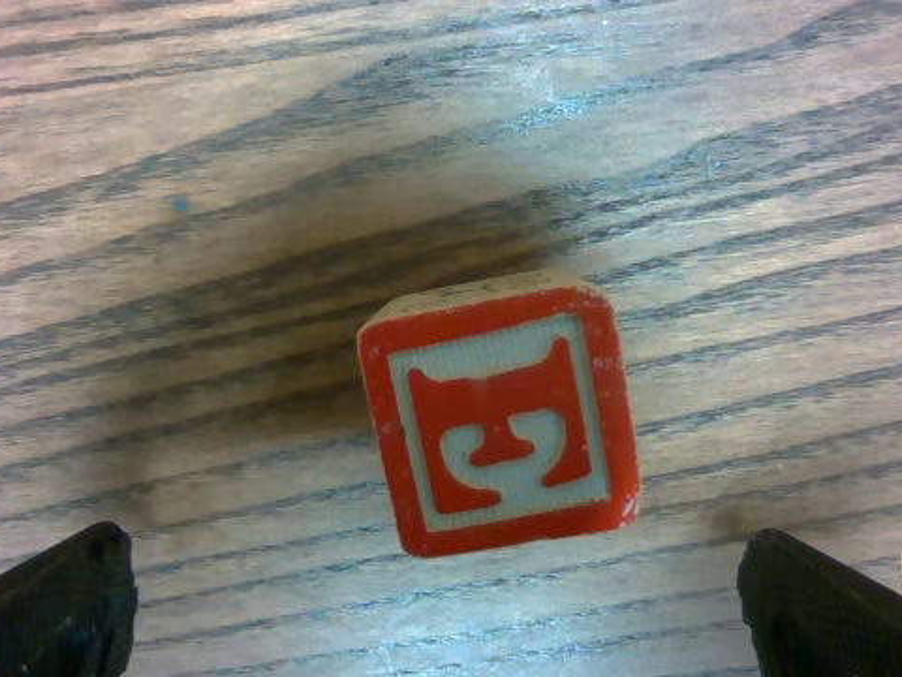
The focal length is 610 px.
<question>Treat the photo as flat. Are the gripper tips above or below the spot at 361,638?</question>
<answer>above</answer>
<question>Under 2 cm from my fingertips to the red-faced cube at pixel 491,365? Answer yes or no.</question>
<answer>no</answer>
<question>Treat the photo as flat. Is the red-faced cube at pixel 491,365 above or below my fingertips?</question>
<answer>above</answer>
